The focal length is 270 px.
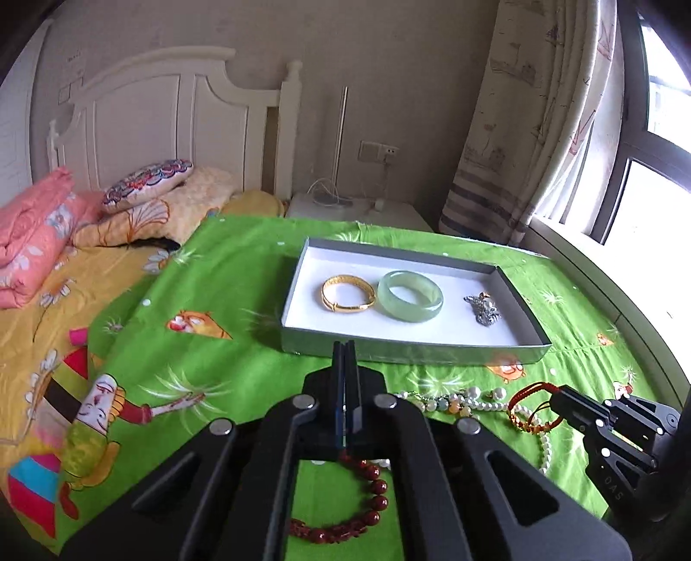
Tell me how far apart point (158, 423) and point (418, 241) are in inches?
17.71

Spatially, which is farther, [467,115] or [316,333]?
[467,115]

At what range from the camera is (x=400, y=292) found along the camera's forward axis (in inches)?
12.65

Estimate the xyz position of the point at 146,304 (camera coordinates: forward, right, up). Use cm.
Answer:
(23.7, -22.1, -2.3)

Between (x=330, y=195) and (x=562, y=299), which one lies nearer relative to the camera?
(x=562, y=299)

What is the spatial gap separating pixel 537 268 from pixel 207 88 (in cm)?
123.9

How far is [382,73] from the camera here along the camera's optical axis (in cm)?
80.3

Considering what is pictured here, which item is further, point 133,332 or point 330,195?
point 330,195

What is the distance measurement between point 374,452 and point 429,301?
0.816 ft

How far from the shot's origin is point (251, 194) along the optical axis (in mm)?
956

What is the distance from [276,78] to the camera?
0.786 metres

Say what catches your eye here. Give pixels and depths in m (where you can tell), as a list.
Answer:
- white headboard (173,125): 0.797 m
- green cloth (216,311): 0.252 m
- silver brooch (483,309): 0.302 m
- pearl necklace (475,399)
- grey tray (397,351): 0.220 m
- jade bangle (410,296)

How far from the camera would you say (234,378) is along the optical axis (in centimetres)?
19.4

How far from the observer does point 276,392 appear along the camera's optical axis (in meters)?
0.192

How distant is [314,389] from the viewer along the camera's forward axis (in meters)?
0.091

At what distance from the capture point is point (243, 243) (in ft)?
1.219

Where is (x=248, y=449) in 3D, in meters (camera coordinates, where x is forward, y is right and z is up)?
(0.064, -0.028, -0.049)

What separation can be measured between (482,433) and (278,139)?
3.513ft
